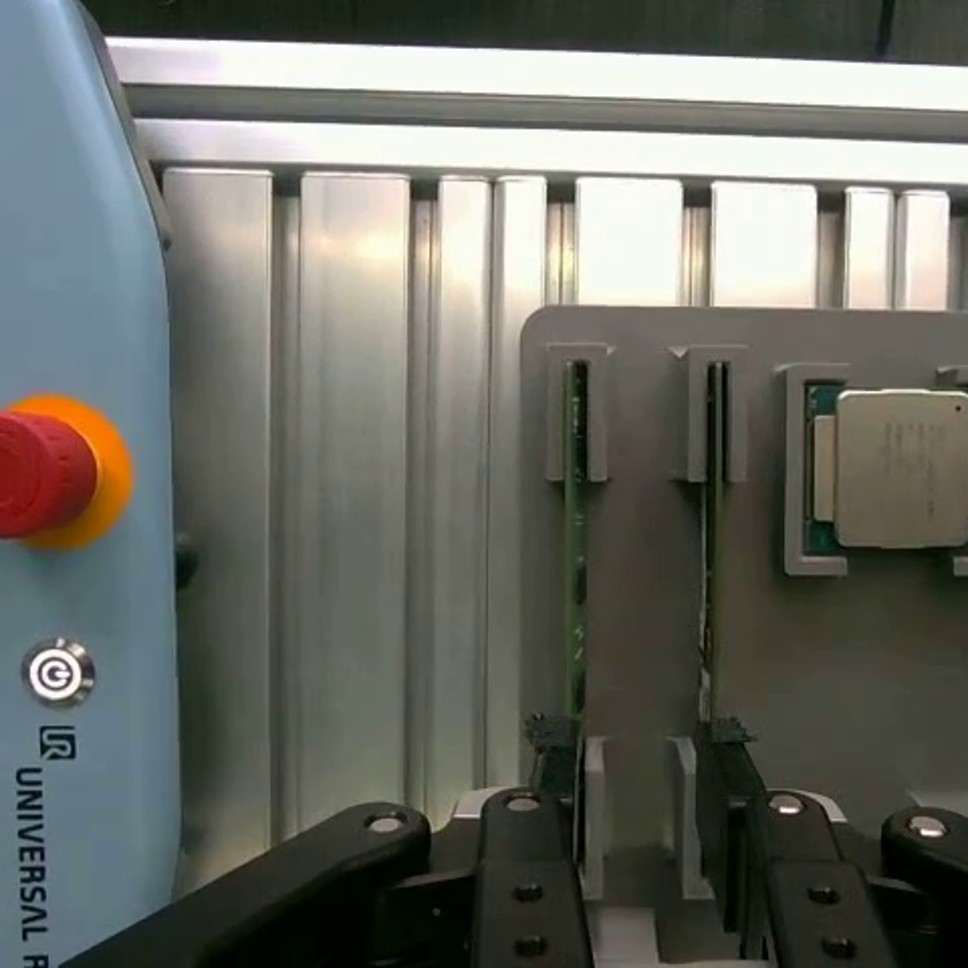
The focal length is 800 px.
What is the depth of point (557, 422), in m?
0.206
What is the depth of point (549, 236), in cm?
23.6
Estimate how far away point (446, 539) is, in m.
0.235
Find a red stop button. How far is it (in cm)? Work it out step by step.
Location: (31, 472)
Edge pixels: (30, 414), (30, 535)
Span in pixels = 535 − 414 = 121 px
Physical span ≈ 2.7 cm
Distance from the camera = focal length × physical span / span in pixels = 800 × 2.7 / 121 = 17.9 cm
